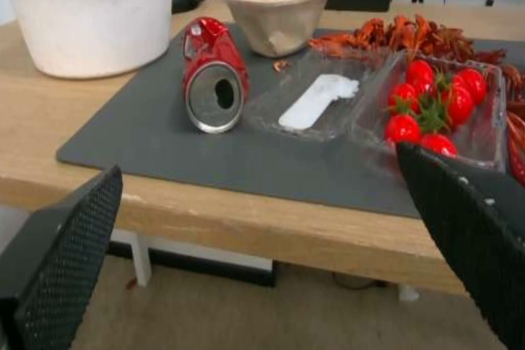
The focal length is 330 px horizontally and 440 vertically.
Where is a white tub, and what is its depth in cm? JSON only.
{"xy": [94, 13], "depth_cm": 37.7}
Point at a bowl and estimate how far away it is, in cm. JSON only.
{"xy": [276, 8], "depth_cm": 40.8}
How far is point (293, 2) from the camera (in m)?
0.402
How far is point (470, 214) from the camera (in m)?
0.083
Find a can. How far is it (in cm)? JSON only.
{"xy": [216, 85], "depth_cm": 30.0}
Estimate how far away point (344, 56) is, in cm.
43.7
